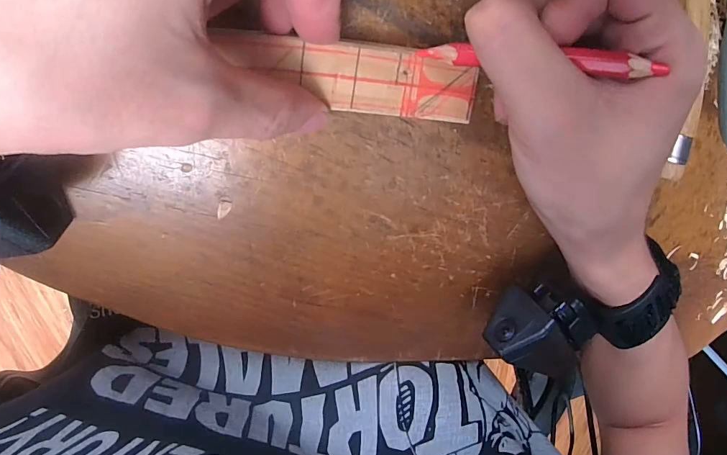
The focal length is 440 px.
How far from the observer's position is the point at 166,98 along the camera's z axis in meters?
0.09

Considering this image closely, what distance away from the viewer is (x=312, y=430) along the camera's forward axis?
0.744 feet

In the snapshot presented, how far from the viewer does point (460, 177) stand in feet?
0.60

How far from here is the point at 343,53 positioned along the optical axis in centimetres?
13.5

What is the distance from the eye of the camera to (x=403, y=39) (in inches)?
5.83

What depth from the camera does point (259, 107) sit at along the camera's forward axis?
112 mm

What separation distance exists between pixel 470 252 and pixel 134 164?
151mm

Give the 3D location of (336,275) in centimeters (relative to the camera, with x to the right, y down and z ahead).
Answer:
(-1.2, 2.1, 19.4)

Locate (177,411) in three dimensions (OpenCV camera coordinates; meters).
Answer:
(-0.085, 0.093, 0.189)

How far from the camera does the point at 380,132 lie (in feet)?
0.54

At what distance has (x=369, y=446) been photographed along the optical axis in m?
0.22

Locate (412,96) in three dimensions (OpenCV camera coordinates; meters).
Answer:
(0.018, -0.044, 0.147)

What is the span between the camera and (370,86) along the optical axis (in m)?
0.14
